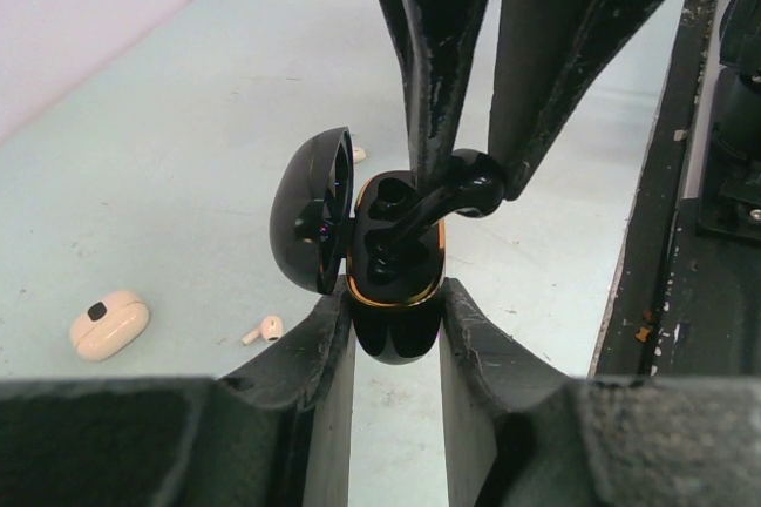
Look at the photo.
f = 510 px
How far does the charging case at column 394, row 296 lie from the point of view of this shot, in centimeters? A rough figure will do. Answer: Somewhere near 11 cm.
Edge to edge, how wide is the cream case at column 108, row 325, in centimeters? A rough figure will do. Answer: It's about 4 cm across.
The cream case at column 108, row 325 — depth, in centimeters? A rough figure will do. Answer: It's roughly 36 cm from the lens.
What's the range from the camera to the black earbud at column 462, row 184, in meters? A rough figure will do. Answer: About 0.11 m.
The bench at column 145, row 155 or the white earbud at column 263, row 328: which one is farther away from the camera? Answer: I'd go with the bench.
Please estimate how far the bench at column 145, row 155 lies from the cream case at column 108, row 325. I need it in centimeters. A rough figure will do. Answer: Best guess: 24 cm.
